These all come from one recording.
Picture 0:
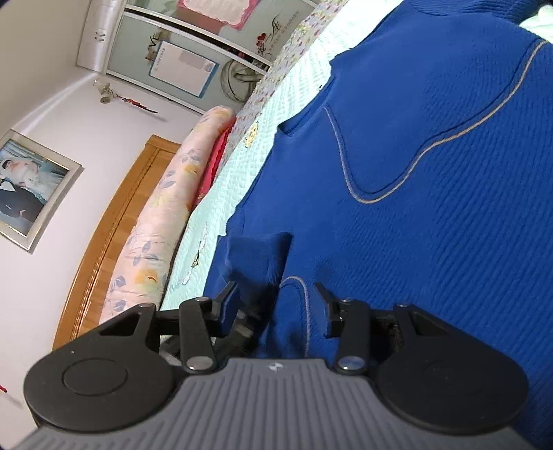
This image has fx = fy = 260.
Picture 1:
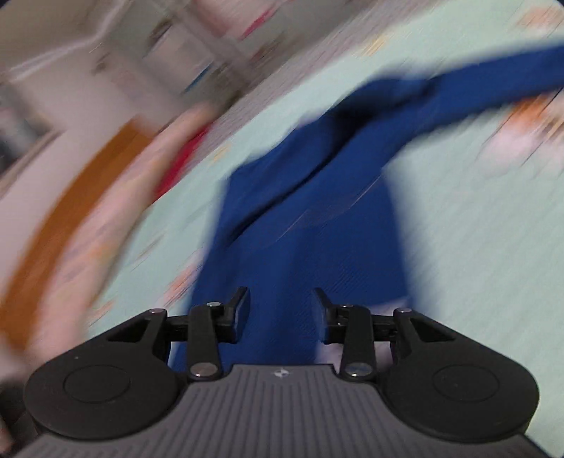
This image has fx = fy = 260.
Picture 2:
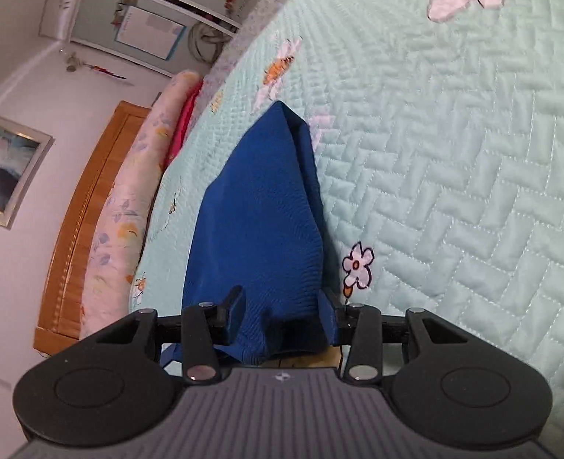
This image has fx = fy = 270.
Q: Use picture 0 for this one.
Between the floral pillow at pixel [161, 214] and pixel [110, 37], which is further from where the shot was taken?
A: pixel [110, 37]
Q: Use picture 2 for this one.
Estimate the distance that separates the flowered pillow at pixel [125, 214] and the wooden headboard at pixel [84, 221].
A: 52 centimeters
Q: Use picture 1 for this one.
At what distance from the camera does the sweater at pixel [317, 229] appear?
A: 26 centimeters
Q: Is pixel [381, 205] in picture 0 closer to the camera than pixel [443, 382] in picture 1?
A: no
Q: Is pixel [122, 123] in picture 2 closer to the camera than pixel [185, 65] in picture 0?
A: yes
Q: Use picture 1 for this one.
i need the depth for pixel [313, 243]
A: 25 centimeters
